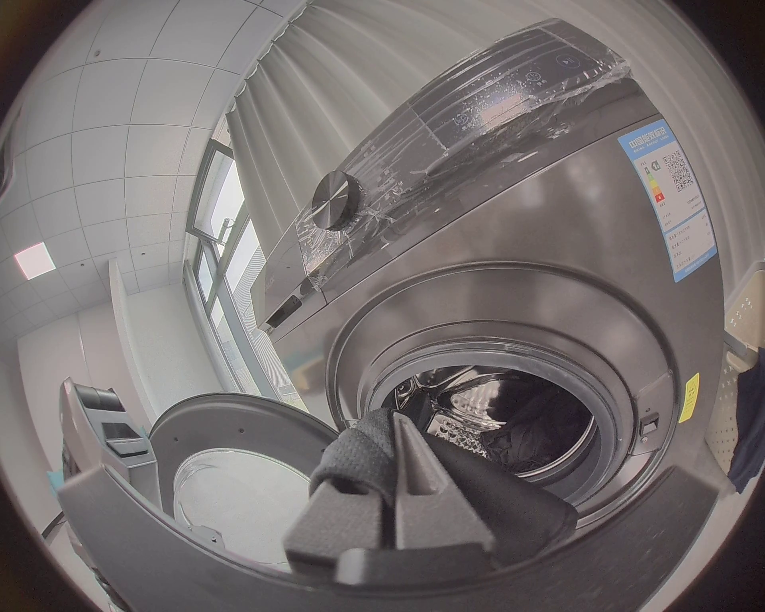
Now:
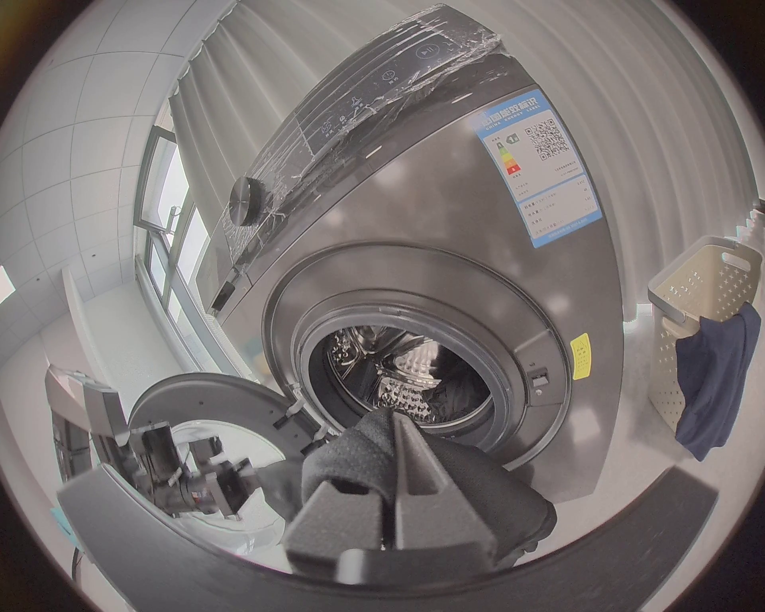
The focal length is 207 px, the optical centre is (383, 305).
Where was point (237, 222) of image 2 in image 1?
[324, 224]
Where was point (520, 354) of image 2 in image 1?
[641, 397]
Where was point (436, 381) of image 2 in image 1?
[498, 424]
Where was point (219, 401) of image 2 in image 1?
[263, 431]
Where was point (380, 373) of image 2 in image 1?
[435, 410]
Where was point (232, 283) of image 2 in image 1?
[298, 298]
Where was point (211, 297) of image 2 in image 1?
[266, 311]
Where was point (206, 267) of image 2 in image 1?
[267, 277]
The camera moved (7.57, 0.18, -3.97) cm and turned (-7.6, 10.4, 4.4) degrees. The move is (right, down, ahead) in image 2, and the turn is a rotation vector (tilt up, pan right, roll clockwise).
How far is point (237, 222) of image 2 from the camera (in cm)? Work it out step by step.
Match in image 1: (324, 224)
Lens distortion: too large to triangulate
Depth ≈ 20.3 cm
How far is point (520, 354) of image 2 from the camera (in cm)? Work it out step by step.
Match in image 1: (641, 397)
Lens distortion: too large to triangulate
Depth ≈ 18.1 cm
